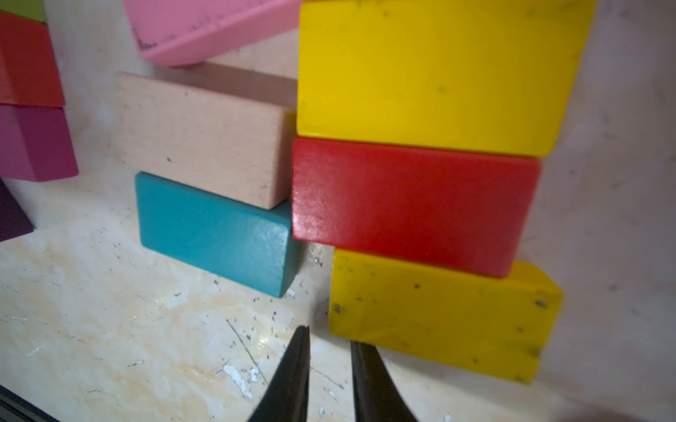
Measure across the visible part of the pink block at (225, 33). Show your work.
Real size ≈ 4.3 cm
Edges: (133, 33), (279, 33)
Size in pixels = 279 - 133 = 146 px
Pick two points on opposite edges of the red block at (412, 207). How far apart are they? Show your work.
Real size ≈ 2.9 cm
Edges: (407, 260), (418, 148)
Size in pixels = √((418 - 407)² + (260 - 148)²) = 113 px
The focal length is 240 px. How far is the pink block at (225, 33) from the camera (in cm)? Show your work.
Depth = focal length × real size / size in pixels = 240 × 4.3 / 146 = 7.1 cm
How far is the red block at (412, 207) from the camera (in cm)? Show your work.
Depth = focal length × real size / size in pixels = 240 × 2.9 / 113 = 6.2 cm
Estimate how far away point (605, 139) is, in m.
0.063
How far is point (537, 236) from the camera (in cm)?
7.2
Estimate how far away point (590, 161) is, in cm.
6.5
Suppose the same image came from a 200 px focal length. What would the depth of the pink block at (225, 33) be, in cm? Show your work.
Depth = focal length × real size / size in pixels = 200 × 4.3 / 146 = 5.9 cm
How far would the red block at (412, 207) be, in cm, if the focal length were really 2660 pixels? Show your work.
Depth = focal length × real size / size in pixels = 2660 × 2.9 / 113 = 68.3 cm
